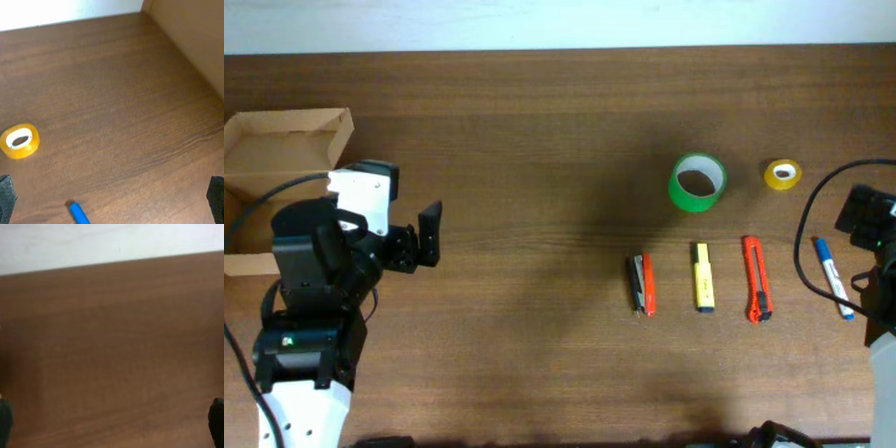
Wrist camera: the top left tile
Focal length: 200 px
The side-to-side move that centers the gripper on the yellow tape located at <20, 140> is 16 cm left.
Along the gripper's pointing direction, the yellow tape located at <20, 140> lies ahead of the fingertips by 21 cm.
